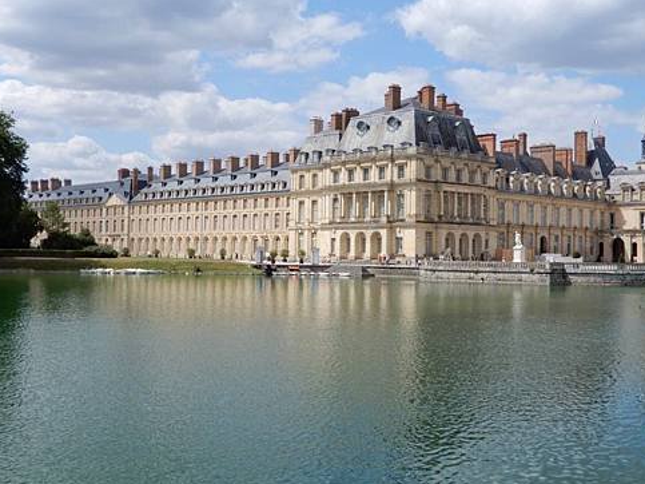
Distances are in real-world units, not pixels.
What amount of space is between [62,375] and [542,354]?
1209 centimetres

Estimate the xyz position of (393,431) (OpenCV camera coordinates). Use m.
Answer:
(1.18, 3.14, 13.09)

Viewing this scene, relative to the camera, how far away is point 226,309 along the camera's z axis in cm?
3342

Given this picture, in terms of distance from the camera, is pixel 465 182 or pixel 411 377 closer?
pixel 411 377

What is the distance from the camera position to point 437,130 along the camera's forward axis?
231ft

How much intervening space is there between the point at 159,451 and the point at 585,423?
7307mm

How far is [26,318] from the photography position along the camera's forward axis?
28254mm

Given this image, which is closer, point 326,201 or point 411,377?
point 411,377

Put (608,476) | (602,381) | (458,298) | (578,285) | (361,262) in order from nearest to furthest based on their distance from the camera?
(608,476), (602,381), (458,298), (578,285), (361,262)

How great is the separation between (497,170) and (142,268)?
114 feet

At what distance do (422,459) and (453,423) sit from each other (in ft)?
7.01

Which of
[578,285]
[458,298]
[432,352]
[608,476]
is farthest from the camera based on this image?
[578,285]

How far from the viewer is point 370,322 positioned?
1102 inches

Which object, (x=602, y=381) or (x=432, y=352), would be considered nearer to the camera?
(x=602, y=381)

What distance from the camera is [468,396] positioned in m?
15.7

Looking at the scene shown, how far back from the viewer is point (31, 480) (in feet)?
35.0

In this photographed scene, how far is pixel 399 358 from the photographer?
776 inches

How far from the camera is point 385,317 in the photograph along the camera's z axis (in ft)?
98.2

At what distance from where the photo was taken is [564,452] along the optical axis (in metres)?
12.1

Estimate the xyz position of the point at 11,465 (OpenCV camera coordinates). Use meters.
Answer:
(-4.40, 3.16, 11.25)

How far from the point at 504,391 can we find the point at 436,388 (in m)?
1.40

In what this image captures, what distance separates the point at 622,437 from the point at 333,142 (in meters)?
67.4

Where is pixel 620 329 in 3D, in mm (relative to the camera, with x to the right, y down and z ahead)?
(10154, 2981, 26698)
